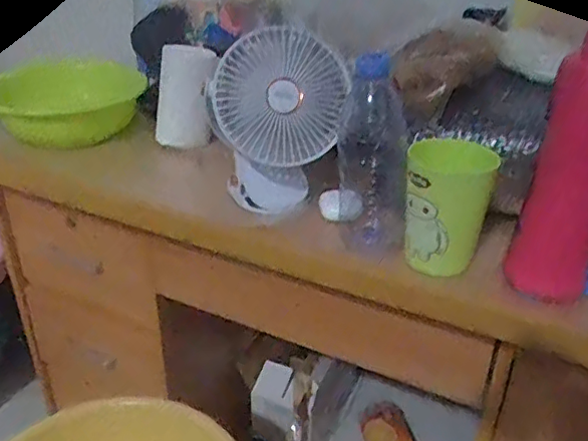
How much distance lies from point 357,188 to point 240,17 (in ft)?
1.95

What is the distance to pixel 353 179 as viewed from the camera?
0.61 metres

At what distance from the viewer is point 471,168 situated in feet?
1.70

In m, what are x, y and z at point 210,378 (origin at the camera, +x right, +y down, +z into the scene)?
(-0.171, 0.323, 1.198)

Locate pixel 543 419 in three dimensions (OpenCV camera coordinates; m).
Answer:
(0.272, 0.217, 0.638)

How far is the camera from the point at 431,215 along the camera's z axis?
0.54 metres

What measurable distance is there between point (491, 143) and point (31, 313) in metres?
0.82

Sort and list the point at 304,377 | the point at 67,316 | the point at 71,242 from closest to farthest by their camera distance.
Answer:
1. the point at 71,242
2. the point at 67,316
3. the point at 304,377

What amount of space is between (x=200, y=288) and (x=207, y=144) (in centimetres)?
19.9

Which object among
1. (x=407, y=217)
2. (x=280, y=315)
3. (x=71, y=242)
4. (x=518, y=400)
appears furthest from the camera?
(x=71, y=242)

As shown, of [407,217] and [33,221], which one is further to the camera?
[33,221]

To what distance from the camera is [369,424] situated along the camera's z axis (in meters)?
1.30

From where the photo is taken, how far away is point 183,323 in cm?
118.6

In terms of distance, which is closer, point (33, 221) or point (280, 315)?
point (280, 315)

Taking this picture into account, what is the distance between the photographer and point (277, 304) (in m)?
0.73

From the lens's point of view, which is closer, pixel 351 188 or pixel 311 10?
pixel 351 188

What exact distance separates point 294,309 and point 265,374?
0.50 metres

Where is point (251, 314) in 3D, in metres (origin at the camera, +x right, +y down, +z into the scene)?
(-0.055, 0.121, 0.754)

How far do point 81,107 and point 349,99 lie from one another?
0.47 m

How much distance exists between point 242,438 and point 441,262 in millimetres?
820

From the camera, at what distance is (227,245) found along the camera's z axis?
0.73m

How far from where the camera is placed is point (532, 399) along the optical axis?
0.62 metres

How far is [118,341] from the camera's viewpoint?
949 millimetres
